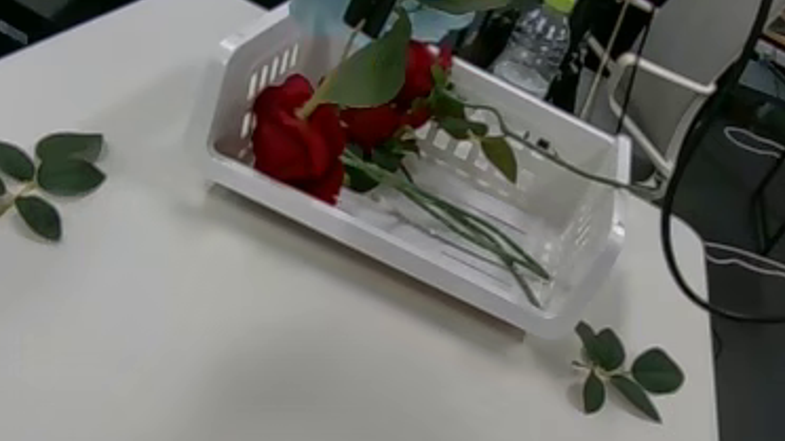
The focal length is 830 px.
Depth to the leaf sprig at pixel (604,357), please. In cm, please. 75.6 centimeters
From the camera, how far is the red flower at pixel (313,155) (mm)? 697 millimeters
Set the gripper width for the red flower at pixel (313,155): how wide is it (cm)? 7.6 centimeters
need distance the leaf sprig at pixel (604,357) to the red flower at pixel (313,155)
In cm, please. 31.3 centimeters
